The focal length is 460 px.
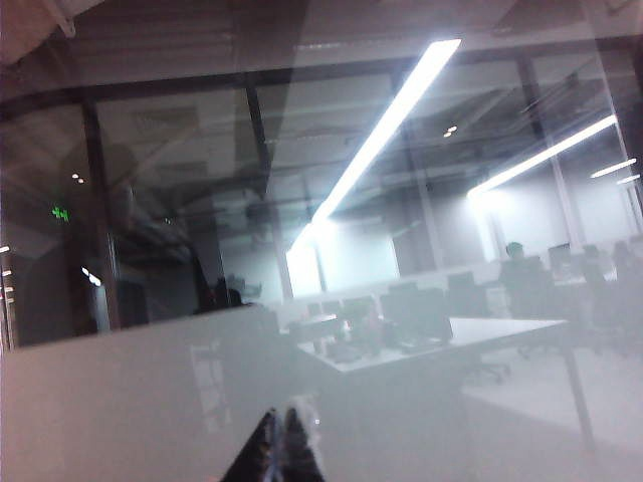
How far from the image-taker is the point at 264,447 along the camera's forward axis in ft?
0.29
